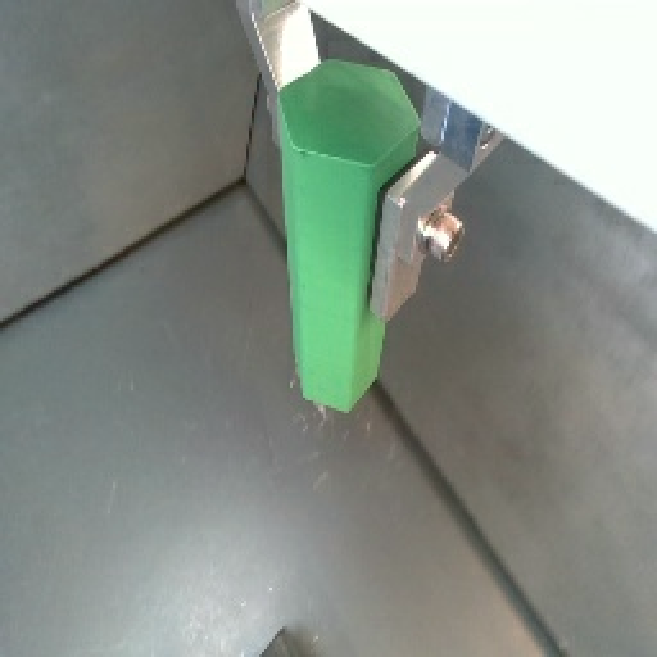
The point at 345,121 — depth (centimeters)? 11.9 cm
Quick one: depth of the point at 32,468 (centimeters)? 25.8 cm
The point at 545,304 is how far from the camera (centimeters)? 22.7 cm
